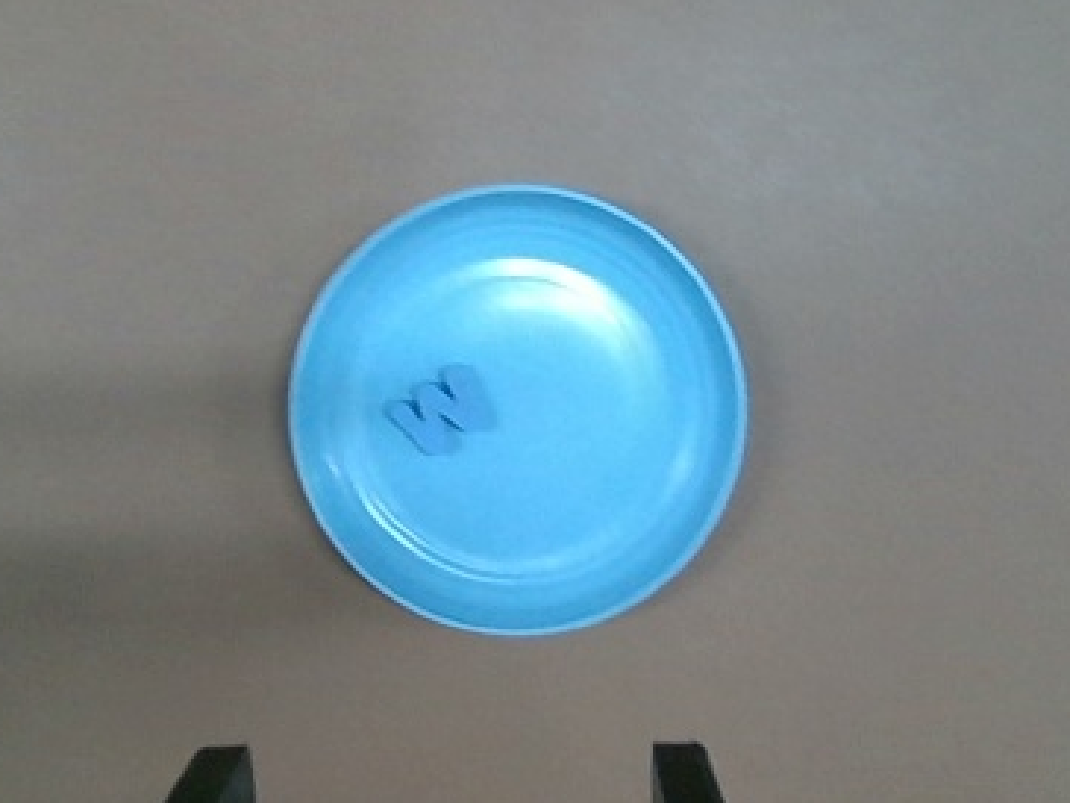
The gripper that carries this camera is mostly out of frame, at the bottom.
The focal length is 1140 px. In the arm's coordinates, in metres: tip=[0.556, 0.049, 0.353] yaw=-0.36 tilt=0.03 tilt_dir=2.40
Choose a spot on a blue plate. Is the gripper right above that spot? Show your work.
Blue plate: pixel (515, 372)
Going straight down, the gripper lands at: (516, 426)
Offset right in the image ≈ 0.000 m
Offset up in the image ≈ 0.023 m
Image right, in the arm's axes = (cos(yaw), sin(yaw)) = (cos(-0.36), sin(-0.36)) = (0.936, -0.352)
Image up, in the arm's axes = (-sin(yaw), cos(yaw)) = (0.352, 0.936)
Move = offset right × image right + offset up × image up = 0.000 × (0.936, -0.352) + 0.023 × (0.352, 0.936) = (0.008, 0.022) m
New position = tip + move = (0.556, 0.049) + (0.008, 0.022) = (0.564, 0.071) m
Length of the move = √(0.008² + 0.022²) = 0.023 m
Lined up (within 0.02 m)? 0.023 ≥ 0.02, so no
